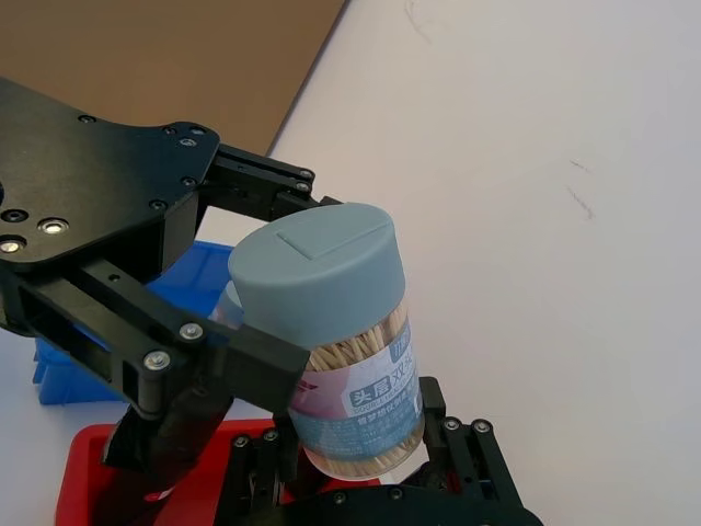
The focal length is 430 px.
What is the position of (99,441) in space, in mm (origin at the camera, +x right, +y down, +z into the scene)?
(-170, 122, 293)

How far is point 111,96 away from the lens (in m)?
0.70

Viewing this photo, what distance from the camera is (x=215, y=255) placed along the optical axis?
521mm

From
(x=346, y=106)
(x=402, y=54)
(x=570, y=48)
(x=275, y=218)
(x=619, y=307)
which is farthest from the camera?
(x=346, y=106)

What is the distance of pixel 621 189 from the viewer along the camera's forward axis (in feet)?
1.17

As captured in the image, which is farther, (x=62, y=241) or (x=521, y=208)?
(x=521, y=208)

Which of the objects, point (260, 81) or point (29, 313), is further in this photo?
point (260, 81)

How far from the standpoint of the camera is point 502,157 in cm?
45.4

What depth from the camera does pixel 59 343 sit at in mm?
106

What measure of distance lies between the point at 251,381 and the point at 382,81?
0.60m

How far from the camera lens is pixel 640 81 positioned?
36.0 cm

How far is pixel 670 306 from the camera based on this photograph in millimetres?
318

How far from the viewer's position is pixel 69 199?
0.11 metres

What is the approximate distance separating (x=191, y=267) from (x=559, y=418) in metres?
0.42

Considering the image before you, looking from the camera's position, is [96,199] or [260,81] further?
[260,81]

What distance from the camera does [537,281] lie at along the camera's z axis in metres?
0.40

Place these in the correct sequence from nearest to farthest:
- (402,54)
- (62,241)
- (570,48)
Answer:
(62,241) → (570,48) → (402,54)

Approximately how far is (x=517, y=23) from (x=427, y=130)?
14.9 centimetres

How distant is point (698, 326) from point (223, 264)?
0.47 metres

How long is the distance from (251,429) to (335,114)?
0.53 m

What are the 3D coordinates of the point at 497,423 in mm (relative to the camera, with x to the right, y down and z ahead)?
(143, 153, 409)

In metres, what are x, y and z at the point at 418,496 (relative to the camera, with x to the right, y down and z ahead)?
(0.019, 0.061, 0.112)

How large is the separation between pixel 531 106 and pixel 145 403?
0.45m
